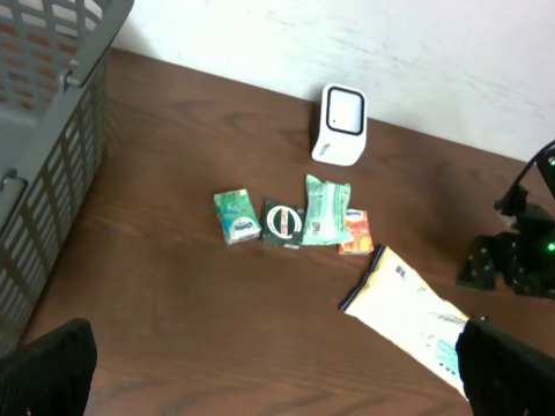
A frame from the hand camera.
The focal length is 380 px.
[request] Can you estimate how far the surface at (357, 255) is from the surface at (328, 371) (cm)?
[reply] 18.9 centimetres
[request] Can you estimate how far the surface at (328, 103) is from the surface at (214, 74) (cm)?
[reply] 22.9 centimetres
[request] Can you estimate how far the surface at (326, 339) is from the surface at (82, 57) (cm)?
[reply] 45.0 centimetres
